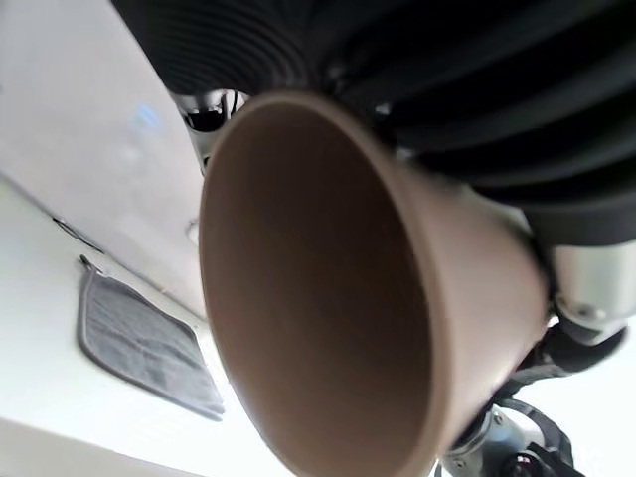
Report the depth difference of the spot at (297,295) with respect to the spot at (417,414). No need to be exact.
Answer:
4 cm
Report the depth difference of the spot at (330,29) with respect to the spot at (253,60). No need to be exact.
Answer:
-2 cm
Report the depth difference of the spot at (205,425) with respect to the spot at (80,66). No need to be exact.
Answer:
-19 cm
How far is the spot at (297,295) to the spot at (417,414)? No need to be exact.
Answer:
6 cm
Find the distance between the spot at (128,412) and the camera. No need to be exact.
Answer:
30 cm
